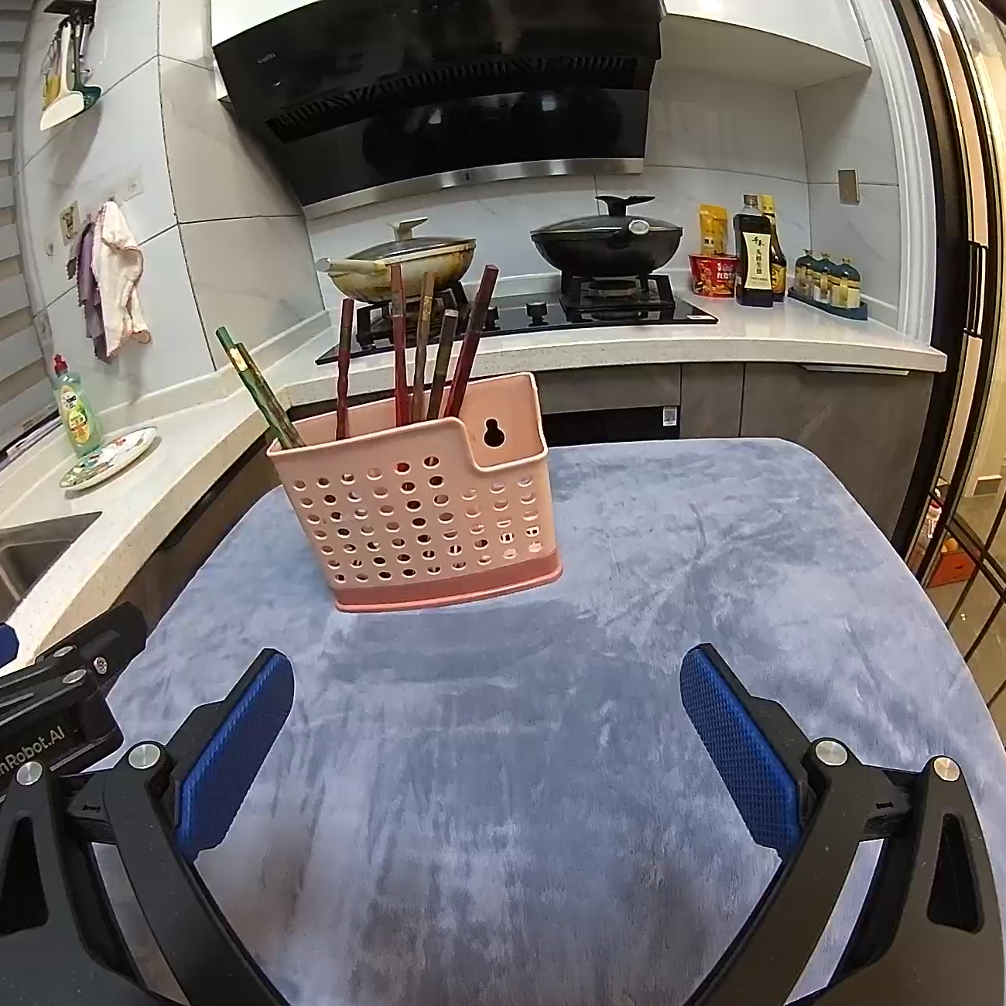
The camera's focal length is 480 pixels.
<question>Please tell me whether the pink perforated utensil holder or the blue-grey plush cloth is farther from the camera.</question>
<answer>The pink perforated utensil holder</answer>
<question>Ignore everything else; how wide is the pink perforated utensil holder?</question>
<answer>17.7 cm</answer>
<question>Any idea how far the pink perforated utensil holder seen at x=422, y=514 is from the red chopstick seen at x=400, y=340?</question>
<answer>12.0 cm</answer>
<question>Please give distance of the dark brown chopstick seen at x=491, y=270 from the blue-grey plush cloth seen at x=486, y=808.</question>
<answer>28.9 cm</answer>
